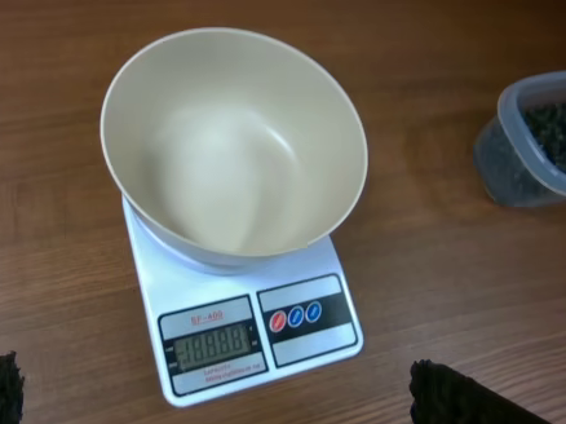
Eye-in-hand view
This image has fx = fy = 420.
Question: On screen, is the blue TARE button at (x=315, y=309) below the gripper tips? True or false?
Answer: false

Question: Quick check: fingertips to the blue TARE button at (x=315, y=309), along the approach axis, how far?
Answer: 18.3 cm

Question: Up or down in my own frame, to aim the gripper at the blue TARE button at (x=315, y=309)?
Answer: down

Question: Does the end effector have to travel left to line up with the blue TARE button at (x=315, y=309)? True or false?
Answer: false

